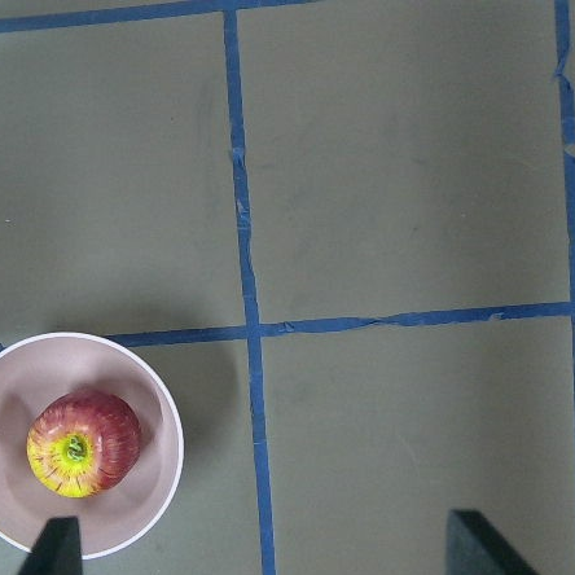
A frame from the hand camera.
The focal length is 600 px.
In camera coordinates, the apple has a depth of 38.9 cm.
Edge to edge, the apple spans 7.4 cm.
